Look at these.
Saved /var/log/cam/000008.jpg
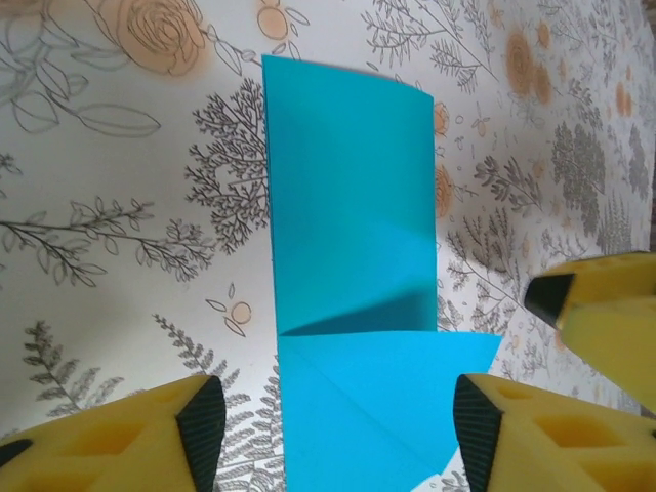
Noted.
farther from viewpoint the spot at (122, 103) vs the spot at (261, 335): The spot at (261, 335)
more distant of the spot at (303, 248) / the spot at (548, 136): The spot at (548, 136)
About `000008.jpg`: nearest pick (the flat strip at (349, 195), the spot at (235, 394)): The spot at (235, 394)
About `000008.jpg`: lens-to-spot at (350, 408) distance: 17 cm
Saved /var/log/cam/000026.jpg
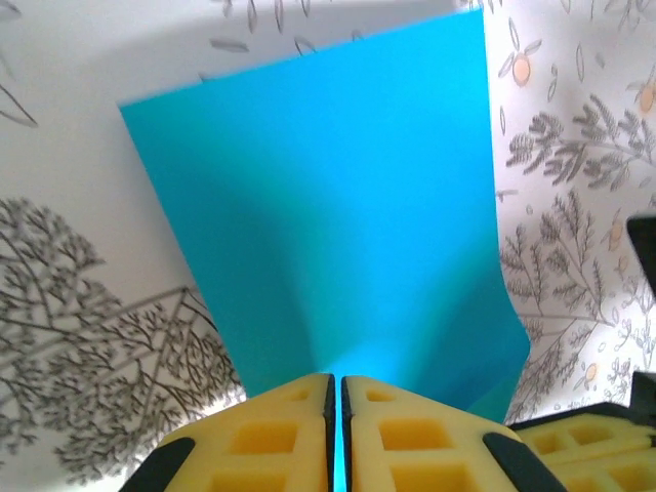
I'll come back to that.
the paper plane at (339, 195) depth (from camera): 10 cm
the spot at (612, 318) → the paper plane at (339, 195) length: 17 cm
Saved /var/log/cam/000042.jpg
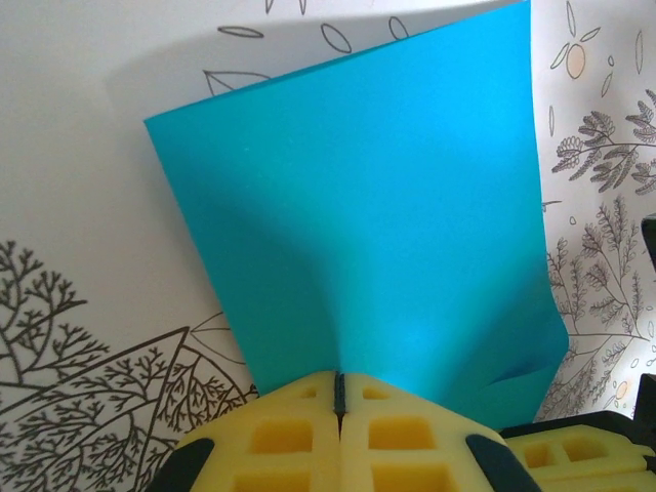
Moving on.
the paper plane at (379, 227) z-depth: 9 cm
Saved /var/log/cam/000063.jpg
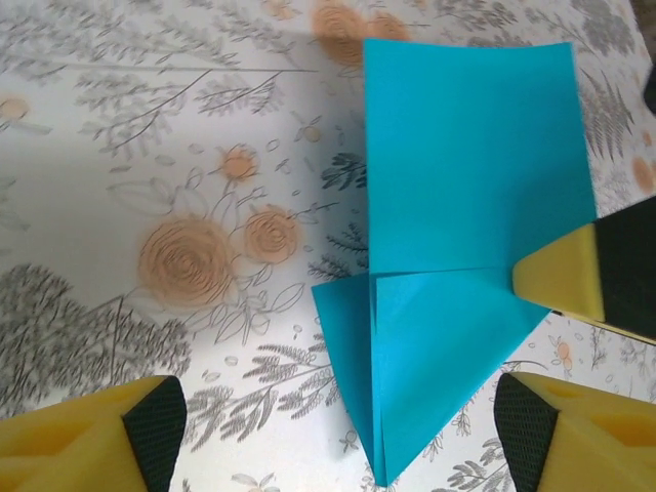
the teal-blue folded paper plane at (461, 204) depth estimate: 18 cm
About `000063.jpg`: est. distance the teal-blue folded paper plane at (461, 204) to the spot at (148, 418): 15 cm
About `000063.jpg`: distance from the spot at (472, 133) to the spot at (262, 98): 11 cm
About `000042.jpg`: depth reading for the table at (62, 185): 6 cm
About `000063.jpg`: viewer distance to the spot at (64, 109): 16 cm
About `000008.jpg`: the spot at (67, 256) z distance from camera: 10 cm
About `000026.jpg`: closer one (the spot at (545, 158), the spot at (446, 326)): The spot at (446, 326)
